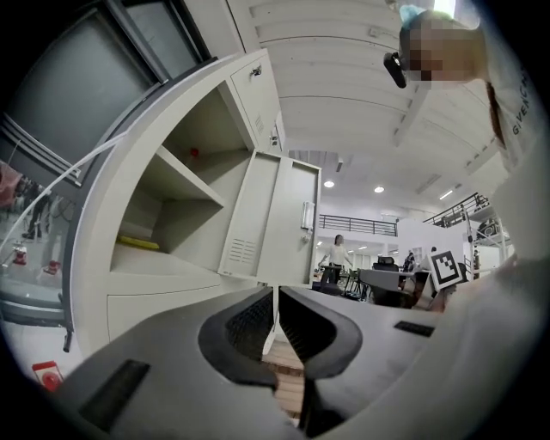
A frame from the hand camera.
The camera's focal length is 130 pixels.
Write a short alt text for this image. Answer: Fisheye view of a gripper facing an open metal locker in a bright white indoor space.
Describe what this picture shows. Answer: A fisheye view shows a gripper's two dark jaws in front of a pale metal cabinet with an open door, with a person in a white top at the upper right and a large white room with other people in the background.
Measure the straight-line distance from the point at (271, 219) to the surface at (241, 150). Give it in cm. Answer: I get 30.8cm.
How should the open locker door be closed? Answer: Push it gently shut, keeping fingers clear.
